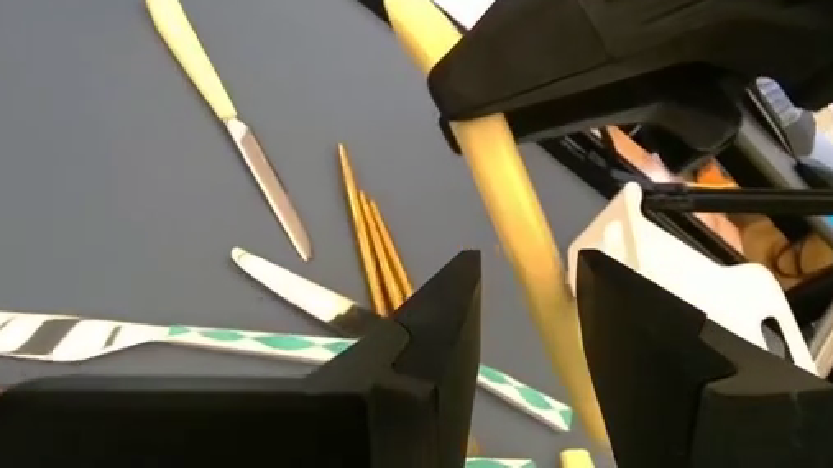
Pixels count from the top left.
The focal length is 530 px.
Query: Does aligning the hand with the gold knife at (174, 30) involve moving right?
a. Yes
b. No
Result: b
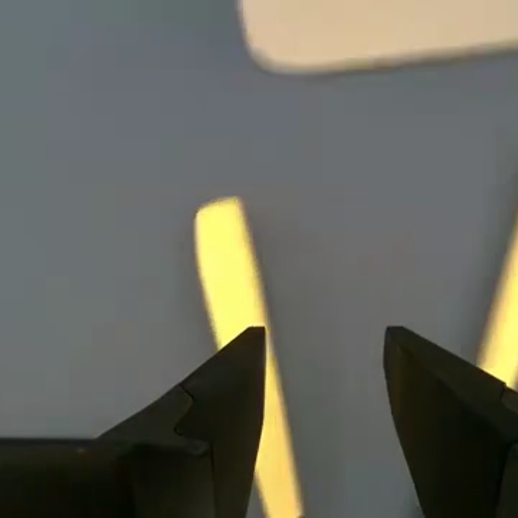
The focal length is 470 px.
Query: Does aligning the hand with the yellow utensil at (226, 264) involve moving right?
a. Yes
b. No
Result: b
